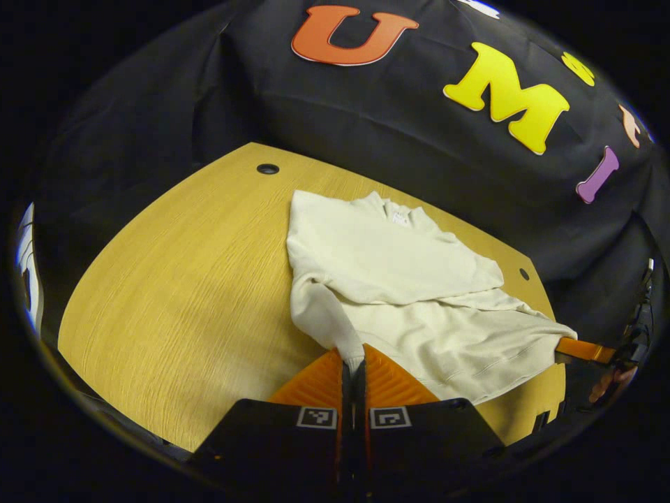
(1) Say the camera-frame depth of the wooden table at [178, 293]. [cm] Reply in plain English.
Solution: The wooden table at [178, 293] sits 22.5 cm from the camera.
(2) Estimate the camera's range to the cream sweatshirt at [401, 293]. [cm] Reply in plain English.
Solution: From the lens, the cream sweatshirt at [401, 293] is about 29.6 cm away.
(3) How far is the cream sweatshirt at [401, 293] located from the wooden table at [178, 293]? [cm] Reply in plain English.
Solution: Measured in 3D, the distance from the cream sweatshirt at [401, 293] to the wooden table at [178, 293] is 29.9 cm.
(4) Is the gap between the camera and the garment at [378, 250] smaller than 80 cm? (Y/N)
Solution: Y
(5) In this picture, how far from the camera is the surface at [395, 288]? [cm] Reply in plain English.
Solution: From the viewpoint of this photo, the surface at [395, 288] is 30.3 cm away.
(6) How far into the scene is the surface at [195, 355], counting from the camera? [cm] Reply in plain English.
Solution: Along the camera's viewing axis, the surface at [195, 355] is 18.2 cm out.
